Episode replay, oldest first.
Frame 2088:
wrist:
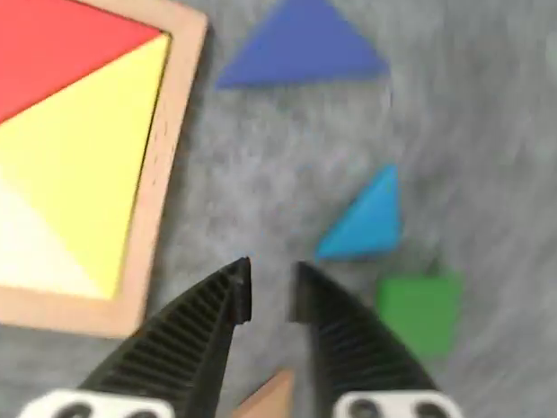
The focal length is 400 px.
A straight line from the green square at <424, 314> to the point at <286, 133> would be 9.6cm long.
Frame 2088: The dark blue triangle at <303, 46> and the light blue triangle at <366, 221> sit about 6.9cm from each other.
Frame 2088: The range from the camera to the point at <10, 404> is 15.7cm.
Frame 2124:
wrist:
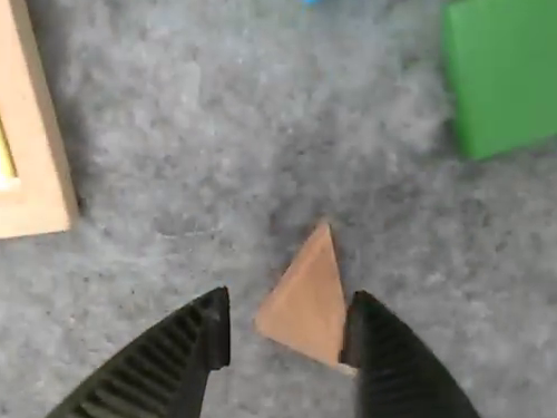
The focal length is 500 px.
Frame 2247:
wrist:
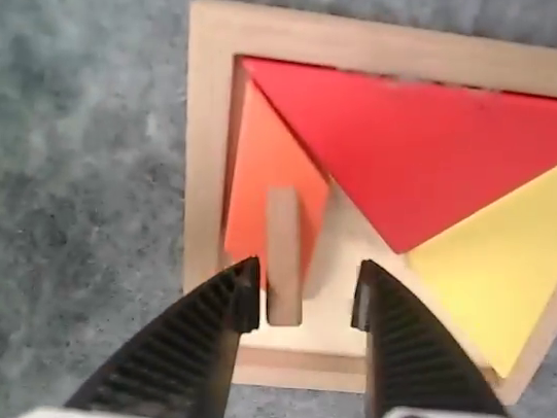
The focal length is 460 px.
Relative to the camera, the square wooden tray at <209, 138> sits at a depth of 11.9cm.
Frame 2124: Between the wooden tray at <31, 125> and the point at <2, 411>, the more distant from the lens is the point at <2, 411>.
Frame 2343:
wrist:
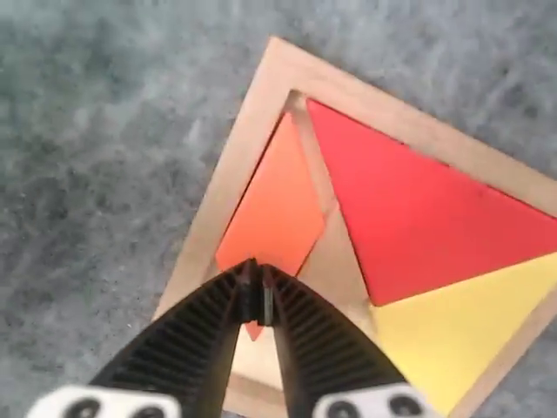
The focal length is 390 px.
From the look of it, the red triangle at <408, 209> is 11.4cm from the camera.
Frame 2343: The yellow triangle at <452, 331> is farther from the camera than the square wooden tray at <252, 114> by 2.3cm.
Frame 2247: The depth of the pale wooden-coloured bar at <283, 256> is 12.4cm.
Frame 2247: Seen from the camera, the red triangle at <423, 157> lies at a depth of 11.5cm.
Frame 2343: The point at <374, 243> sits 11.8cm from the camera.
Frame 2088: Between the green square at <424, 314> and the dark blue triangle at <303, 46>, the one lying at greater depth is the green square.
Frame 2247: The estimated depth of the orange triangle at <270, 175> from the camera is 12.1cm.
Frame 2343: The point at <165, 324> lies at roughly 9.3cm from the camera.
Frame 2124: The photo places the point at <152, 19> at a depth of 11.6cm.
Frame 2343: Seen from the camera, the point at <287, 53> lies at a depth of 10.2cm.
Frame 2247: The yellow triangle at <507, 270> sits 13.4cm from the camera.
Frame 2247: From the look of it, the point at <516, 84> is 10.5cm from the camera.
